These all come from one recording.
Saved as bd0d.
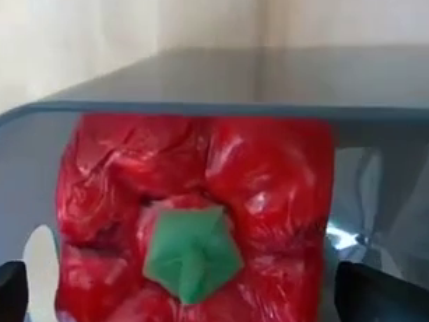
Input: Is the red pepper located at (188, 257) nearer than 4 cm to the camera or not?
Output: No.
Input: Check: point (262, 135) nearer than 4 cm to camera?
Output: No.
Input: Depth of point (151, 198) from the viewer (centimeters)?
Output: 9.4 cm.
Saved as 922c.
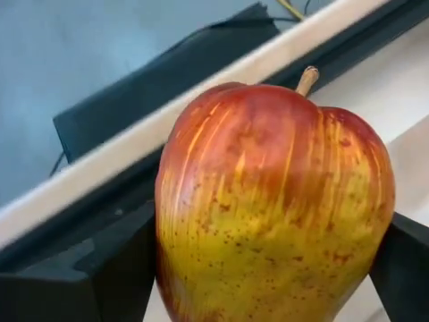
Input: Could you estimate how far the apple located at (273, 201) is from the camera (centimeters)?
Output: 6.6 cm.
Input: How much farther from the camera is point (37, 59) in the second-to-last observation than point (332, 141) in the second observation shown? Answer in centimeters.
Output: 8.8 cm.
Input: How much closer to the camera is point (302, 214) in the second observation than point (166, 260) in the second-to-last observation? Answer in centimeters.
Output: 2.2 cm.
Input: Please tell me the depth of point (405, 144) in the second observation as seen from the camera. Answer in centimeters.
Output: 16.6 cm.
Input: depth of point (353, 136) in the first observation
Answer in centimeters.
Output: 15.6 cm.
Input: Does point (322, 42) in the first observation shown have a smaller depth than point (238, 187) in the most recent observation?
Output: No.
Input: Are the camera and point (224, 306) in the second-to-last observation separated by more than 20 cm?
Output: No.
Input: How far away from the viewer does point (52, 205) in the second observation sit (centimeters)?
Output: 15.2 cm.
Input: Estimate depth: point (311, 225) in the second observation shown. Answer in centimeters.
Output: 6.7 cm.
